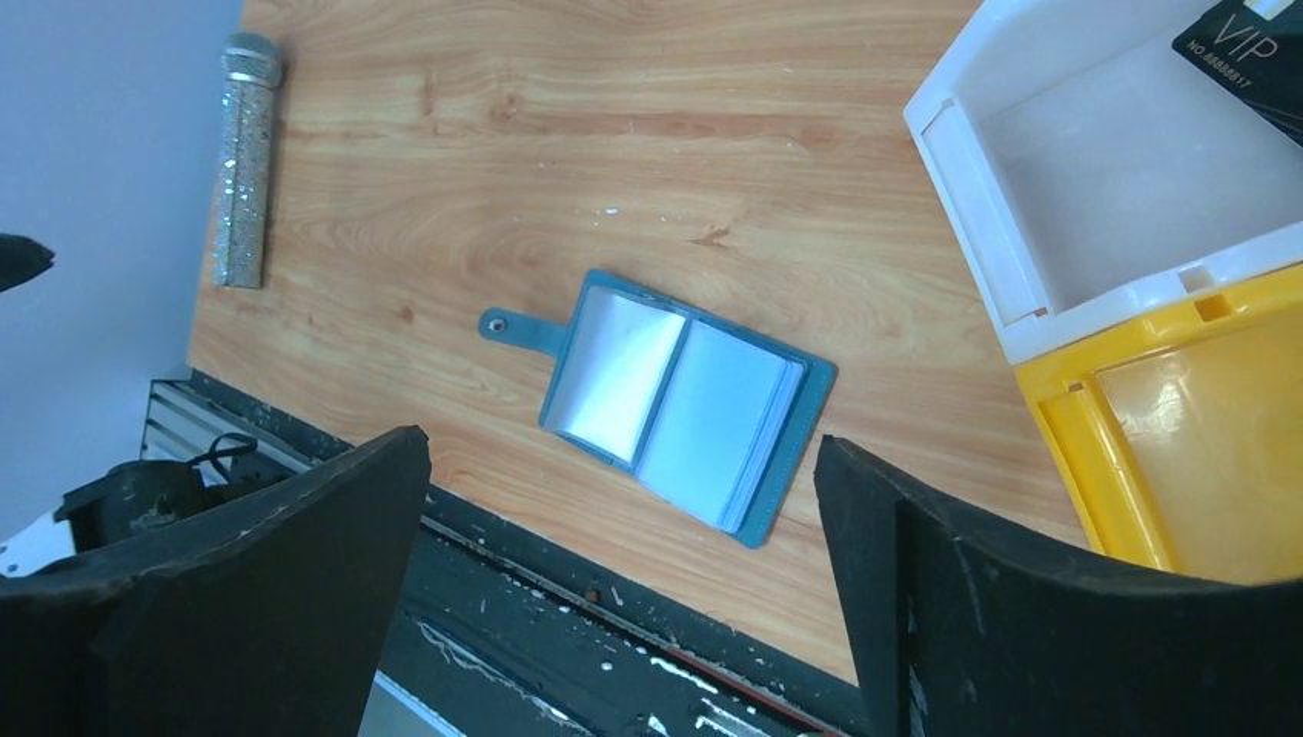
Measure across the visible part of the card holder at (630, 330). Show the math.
True span ≈ 20.0 cm
Edges: (479, 325), (800, 458)
Span in the image = √((800 - 479)² + (458 - 325)²) = 347 px
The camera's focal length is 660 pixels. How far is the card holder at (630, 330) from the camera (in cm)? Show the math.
Depth = focal length × true span / span in the image = 660 × 20.0 / 347 = 38.0 cm
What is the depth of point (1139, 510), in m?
0.23
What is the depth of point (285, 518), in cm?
9.2
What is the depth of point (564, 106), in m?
0.43
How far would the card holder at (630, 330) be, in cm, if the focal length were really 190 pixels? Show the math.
Depth = focal length × true span / span in the image = 190 × 20.0 / 347 = 11.0 cm
